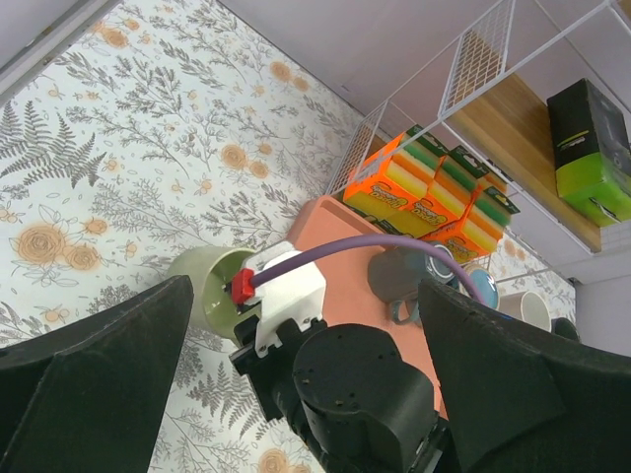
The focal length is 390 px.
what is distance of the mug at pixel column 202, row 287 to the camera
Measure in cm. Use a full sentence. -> The mug at pixel column 202, row 287 lies at roughly 33.7 centimeters from the camera.
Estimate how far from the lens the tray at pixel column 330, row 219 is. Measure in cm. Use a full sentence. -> The camera sees the tray at pixel column 330, row 219 at a depth of 59.3 centimeters.
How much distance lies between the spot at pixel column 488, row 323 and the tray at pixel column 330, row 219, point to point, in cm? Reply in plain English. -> Straight-line distance, the spot at pixel column 488, row 323 to the tray at pixel column 330, row 219: 50.0 centimeters.
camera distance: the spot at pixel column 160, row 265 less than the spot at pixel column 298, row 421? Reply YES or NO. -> NO.
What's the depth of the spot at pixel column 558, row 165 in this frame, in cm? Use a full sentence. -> The depth of the spot at pixel column 558, row 165 is 50.5 centimeters.
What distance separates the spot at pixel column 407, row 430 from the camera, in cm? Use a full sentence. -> The z-distance from the camera to the spot at pixel column 407, row 430 is 18.5 centimeters.
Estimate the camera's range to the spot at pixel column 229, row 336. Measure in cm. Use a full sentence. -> The spot at pixel column 229, row 336 sits 36.4 centimeters from the camera.
